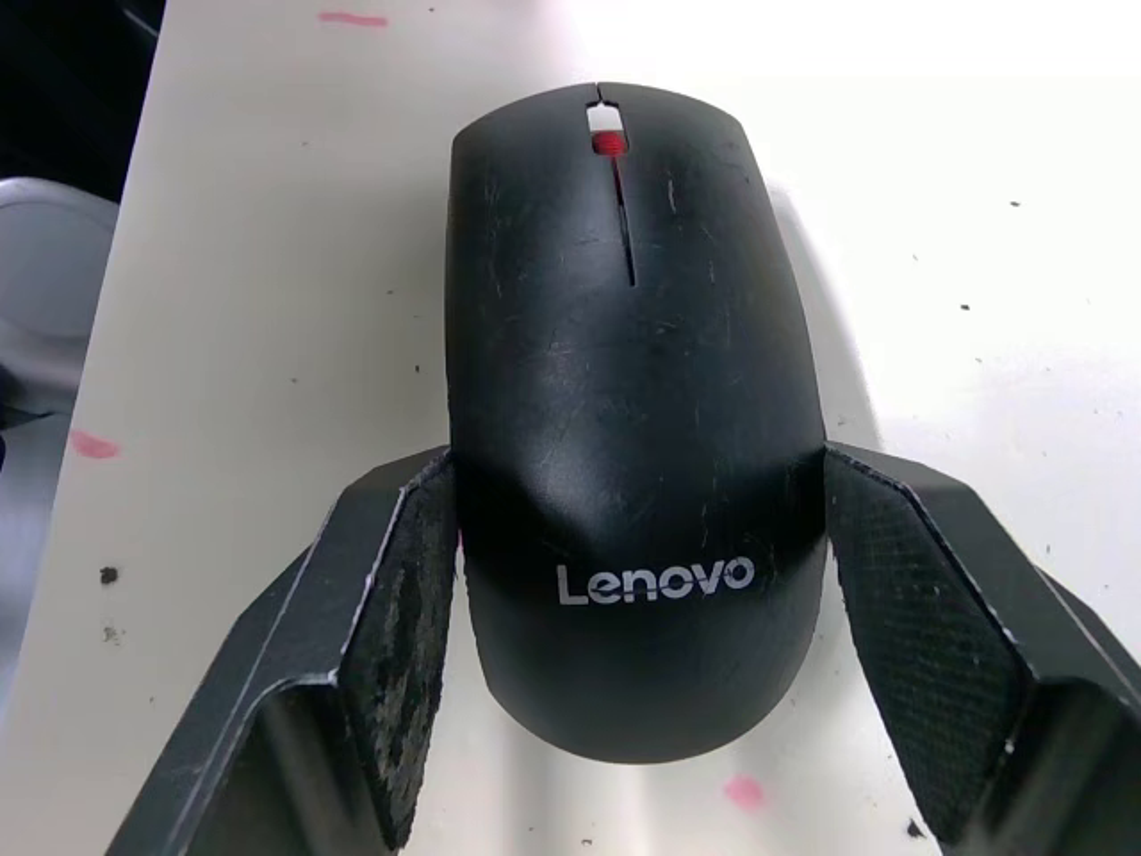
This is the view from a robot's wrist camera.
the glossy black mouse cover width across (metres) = 0.053
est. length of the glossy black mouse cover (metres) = 0.102
